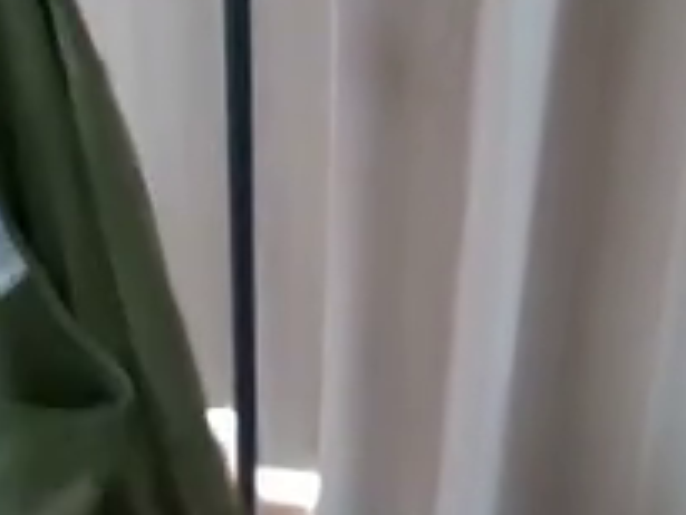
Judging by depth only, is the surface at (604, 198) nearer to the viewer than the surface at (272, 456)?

Yes

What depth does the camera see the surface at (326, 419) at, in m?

1.26

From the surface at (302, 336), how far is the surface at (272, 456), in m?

0.22

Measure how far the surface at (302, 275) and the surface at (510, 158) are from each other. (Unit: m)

0.49

